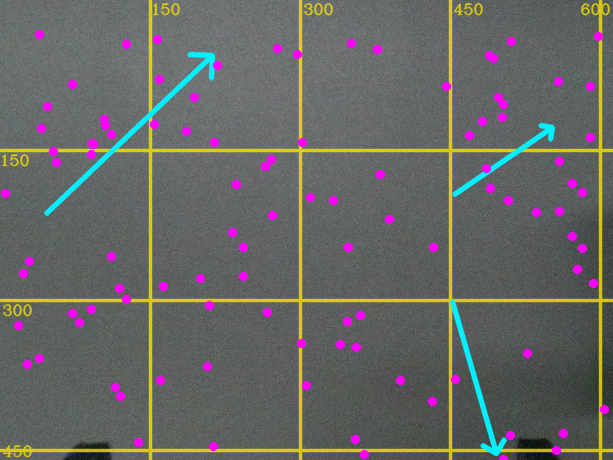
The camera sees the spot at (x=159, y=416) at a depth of 512 mm.
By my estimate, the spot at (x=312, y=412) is 500 mm from the camera.
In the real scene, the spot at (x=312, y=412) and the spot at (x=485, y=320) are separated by 141 mm, point to point.
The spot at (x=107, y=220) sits 487 mm from the camera.
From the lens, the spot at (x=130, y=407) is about 512 mm away.
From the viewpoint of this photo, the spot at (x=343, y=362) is 492 mm away.
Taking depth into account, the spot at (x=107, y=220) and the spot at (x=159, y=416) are 147 mm apart.
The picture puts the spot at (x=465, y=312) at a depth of 478 mm.
